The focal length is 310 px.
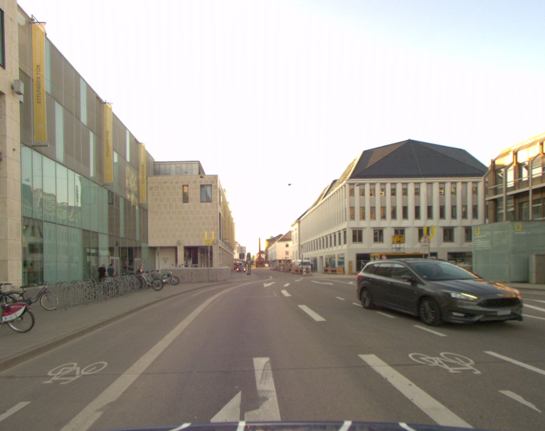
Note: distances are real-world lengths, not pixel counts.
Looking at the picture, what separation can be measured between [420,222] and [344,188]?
1140 centimetres

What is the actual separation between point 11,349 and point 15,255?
1007 cm

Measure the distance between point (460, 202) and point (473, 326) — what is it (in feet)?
148

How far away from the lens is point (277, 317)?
899 cm

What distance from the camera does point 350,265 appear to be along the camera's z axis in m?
44.0

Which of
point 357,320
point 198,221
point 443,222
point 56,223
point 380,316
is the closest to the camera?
point 357,320

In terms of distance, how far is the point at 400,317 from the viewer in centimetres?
774

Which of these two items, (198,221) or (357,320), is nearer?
(357,320)

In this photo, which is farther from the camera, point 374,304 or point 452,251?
point 452,251

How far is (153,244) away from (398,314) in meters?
39.7

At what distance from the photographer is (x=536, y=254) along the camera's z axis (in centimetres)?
2193

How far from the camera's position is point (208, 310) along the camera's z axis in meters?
10.5

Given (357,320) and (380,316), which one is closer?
(357,320)

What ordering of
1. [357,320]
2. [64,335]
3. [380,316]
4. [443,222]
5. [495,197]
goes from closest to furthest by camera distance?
[64,335] → [357,320] → [380,316] → [495,197] → [443,222]

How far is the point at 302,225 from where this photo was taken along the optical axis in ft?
267

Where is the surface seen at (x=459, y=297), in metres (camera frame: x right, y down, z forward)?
(3.77, 1.72, 6.60)

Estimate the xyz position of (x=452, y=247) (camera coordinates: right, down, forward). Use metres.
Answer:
(24.57, 4.73, 45.66)

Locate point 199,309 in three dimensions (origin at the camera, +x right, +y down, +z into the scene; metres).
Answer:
(-2.68, 3.41, 10.80)

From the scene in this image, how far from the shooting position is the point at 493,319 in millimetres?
6410

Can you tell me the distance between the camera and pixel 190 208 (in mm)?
43362

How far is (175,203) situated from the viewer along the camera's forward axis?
4328 centimetres

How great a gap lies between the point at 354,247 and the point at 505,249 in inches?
895

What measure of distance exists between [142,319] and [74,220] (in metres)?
19.2
